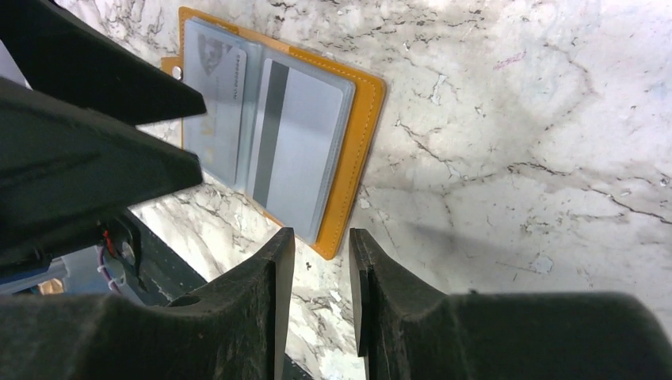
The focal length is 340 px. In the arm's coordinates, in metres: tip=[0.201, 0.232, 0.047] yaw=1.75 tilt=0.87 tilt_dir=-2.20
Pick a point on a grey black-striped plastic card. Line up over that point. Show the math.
Grey black-striped plastic card: at (265, 140)
Where the gripper would land: (369, 212)
Error right in the image ≈ -0.062 m
Error up in the image ≈ 0.034 m
Image right, in the arm's axes = (cos(yaw), sin(yaw)) = (cos(1.75), sin(1.75)) = (-0.178, 0.984)
Image up, in the arm's axes = (-sin(yaw), cos(yaw)) = (-0.984, -0.178)
Move = error right * image right + error up * image up = -0.062 * (-0.178, 0.984) + 0.034 * (-0.984, -0.178) = (-0.022, -0.067) m
New position = tip + move = (0.201, 0.232) + (-0.022, -0.067) = (0.179, 0.165) m
Length of the move = sqrt((-0.022)^2 + (-0.067)^2) = 0.071 m
Lined up to begin with (within 0.02 m)? 0.071 >= 0.02, so no
